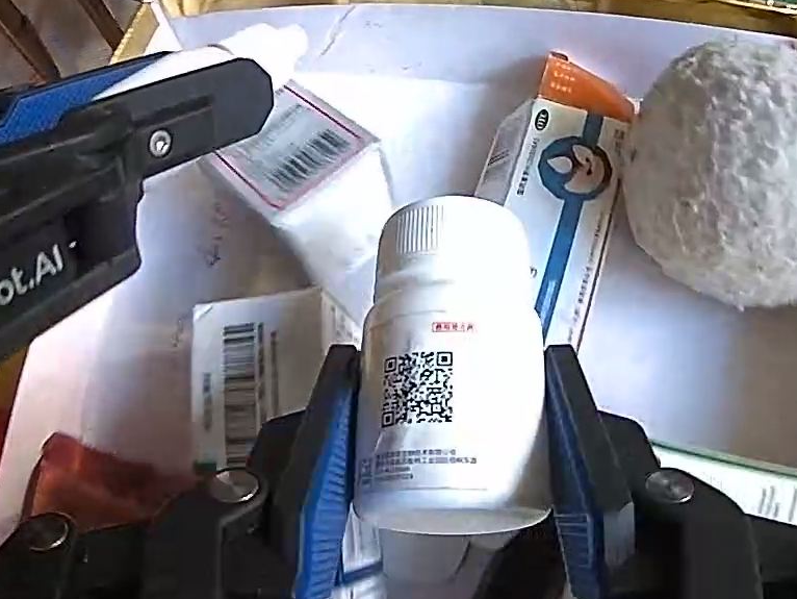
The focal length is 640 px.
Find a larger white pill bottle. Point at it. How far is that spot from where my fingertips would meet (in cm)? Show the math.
Where the fingertips would meet: at (449, 384), depth ~ 12.9 cm
Larger white pill bottle: at (447, 343), depth ~ 10.0 cm
Forward = object depth - fingertip depth = 10.0 - 12.9 = -2.9 cm
Right of the fingertips ~ -0.1 cm
Down from the fingertips ~ -1.5 cm
Total distance = sqrt(forward**2 + right**2 + down**2) = sqrt((-2.9)**2 + (-0.1)**2 + (-1.5)**2) = 3.3 cm
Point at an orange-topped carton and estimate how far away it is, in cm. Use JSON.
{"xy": [560, 149], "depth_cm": 17.3}
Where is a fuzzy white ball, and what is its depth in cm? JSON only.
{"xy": [753, 174], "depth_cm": 12.4}
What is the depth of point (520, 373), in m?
0.10
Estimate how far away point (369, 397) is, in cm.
10.2
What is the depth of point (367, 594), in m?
0.13
